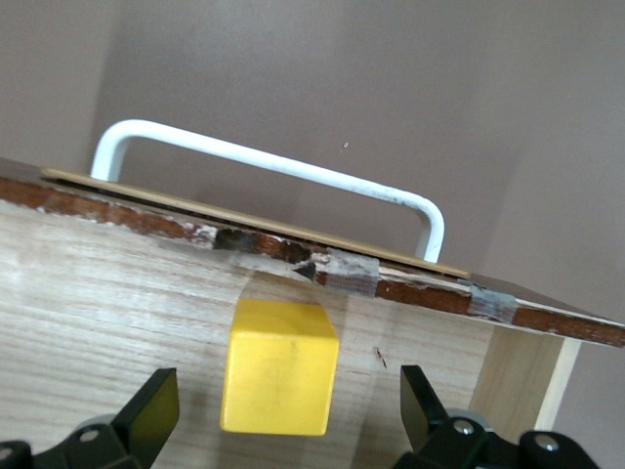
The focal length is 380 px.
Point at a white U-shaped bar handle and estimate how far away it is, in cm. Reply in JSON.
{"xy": [113, 142], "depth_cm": 16.1}
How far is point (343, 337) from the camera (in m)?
0.217
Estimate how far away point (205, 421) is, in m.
0.216
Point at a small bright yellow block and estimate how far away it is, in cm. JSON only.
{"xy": [283, 351], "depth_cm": 16.0}
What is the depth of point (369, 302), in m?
0.215
